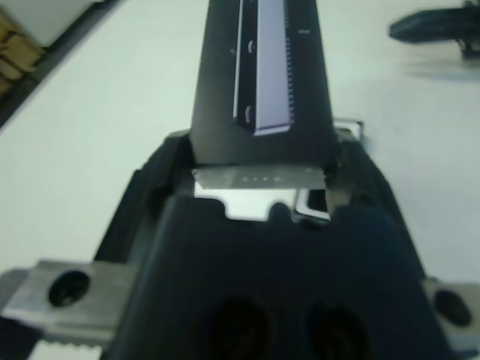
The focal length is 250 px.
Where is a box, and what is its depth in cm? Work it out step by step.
Location: (261, 115)
Edge pixels: (198, 83), (326, 78)
Size in pixels = √((326 - 198)² + (83 - 78)²) = 128 px
Real size ≈ 5.3 cm
Distance = focal length · real size / size in pixels = 250 · 5.3 / 128 = 10.4 cm
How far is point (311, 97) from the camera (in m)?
0.101
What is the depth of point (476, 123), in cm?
23.8
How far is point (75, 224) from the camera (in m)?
0.293
